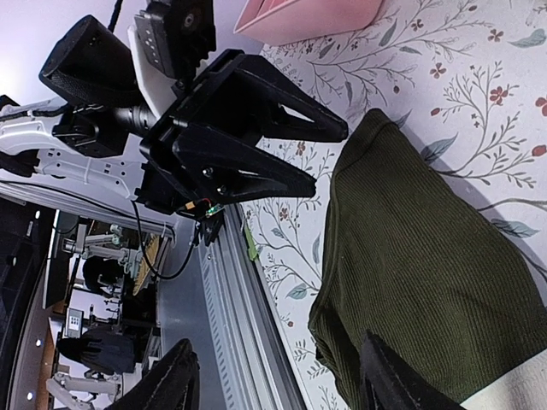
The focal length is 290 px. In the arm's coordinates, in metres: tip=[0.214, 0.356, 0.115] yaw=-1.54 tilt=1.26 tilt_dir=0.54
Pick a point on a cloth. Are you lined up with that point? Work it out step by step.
Cloth: at (420, 272)
Spot straight below the gripper: (424, 339)
Error right in the picture ≈ 0.005 m
Error up in the picture ≈ 0.040 m
Picture right, in the arm's axes = (cos(yaw), sin(yaw)) = (cos(-1.54), sin(-1.54)) = (0.031, -1.000)
Picture up, in the arm's axes = (-sin(yaw), cos(yaw)) = (1.000, 0.031)
Move = error right × picture right + error up × picture up = 0.005 × (0.031, -1.000) + 0.040 × (1.000, 0.031) = (0.040, -0.004) m
Target = tip + move = (0.214, 0.356) + (0.040, -0.004) = (0.254, 0.352) m
Length of the move = √(0.040² + (-0.004)²) = 0.040 m
Lined up (within 0.02 m)? 0.040 ≥ 0.02, so no
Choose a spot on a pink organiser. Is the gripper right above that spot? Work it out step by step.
Pink organiser: at (272, 21)
Spot straight below the gripper: (424, 339)
Error right in the picture ≈ -0.048 m
Error up in the picture ≈ 0.379 m
Picture right, in the arm's axes = (cos(yaw), sin(yaw)) = (cos(-1.54), sin(-1.54)) = (0.031, -1.000)
Picture up, in the arm's axes = (-sin(yaw), cos(yaw)) = (1.000, 0.031)
Move = error right × picture right + error up × picture up = -0.048 × (0.031, -1.000) + 0.379 × (1.000, 0.031) = (0.378, 0.060) m
Target = tip + move = (0.214, 0.356) + (0.378, 0.060) = (0.592, 0.416) m
Length of the move = √(0.378² + 0.060²) = 0.383 m
Lined up (within 0.02 m)? 0.383 ≥ 0.02, so no
